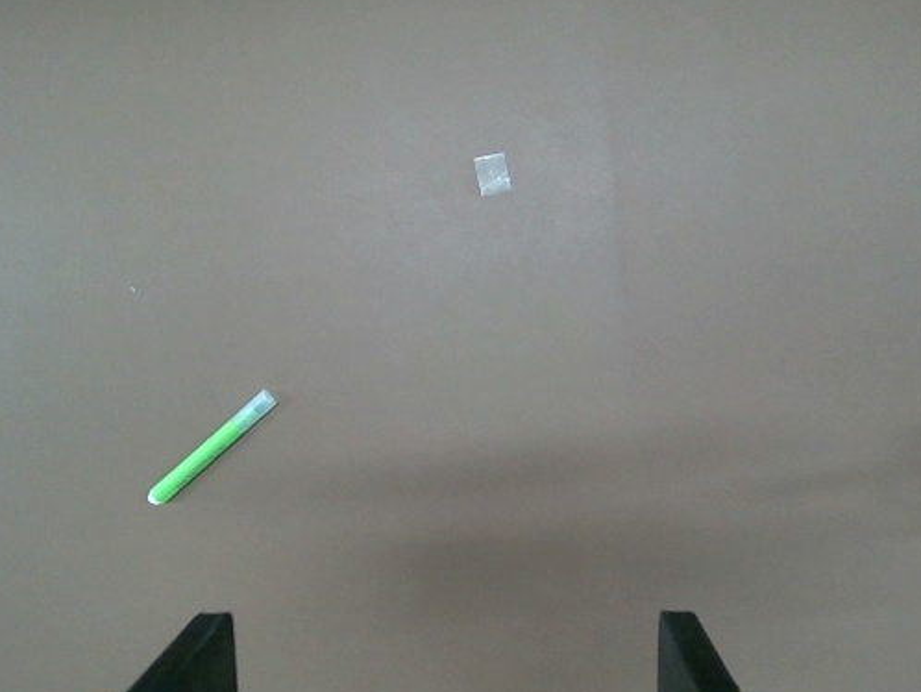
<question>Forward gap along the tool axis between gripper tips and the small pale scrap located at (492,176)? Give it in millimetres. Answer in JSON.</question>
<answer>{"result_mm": 411}</answer>
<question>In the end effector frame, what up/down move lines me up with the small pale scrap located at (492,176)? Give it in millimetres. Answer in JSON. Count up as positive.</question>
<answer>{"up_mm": 167}</answer>
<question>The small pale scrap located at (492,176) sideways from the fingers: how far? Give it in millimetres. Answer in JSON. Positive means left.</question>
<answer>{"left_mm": -9}</answer>
